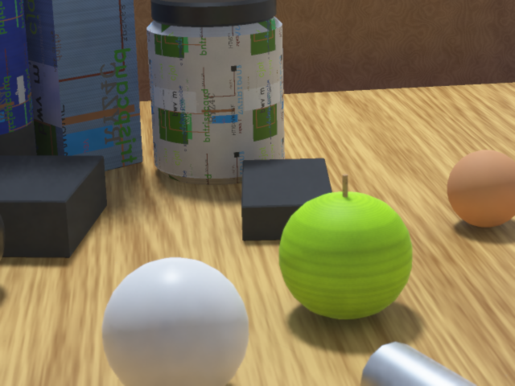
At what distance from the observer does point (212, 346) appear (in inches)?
16.13

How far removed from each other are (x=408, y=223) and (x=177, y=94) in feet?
0.55

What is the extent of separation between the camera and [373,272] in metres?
0.48

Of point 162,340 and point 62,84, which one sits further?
point 62,84

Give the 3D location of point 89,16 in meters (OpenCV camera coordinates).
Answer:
(-0.107, -0.113, 0.715)

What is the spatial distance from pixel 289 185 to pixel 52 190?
13.4 cm

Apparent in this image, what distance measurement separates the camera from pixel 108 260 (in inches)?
23.21

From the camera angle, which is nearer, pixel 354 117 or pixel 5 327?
pixel 5 327

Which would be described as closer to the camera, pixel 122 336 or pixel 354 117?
pixel 122 336

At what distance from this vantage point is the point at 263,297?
0.54m

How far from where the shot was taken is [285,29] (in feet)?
3.45

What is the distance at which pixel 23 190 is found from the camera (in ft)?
1.98

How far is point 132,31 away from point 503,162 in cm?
26.8

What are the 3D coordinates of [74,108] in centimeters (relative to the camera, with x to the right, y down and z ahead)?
(-11.8, -5.5, 72.3)

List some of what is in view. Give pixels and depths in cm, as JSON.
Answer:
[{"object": "box", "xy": [278, 193], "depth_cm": 62.5}]

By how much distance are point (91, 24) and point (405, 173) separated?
0.22m

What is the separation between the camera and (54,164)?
2.135 ft

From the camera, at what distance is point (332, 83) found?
3.520 ft
